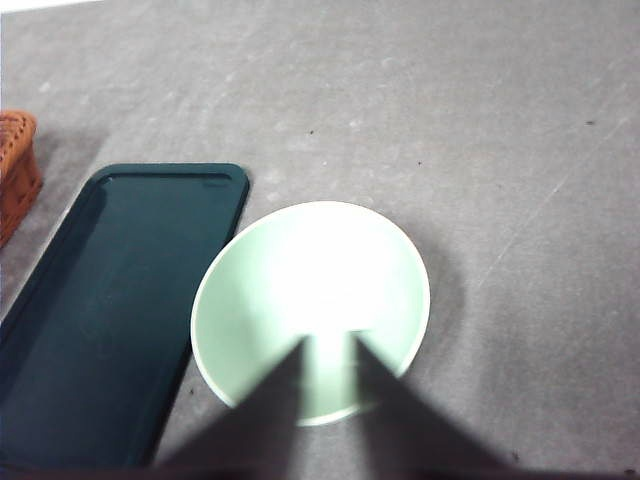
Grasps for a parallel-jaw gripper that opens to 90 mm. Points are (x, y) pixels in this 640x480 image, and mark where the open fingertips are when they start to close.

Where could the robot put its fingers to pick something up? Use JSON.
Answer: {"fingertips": [[340, 308], [425, 235]]}

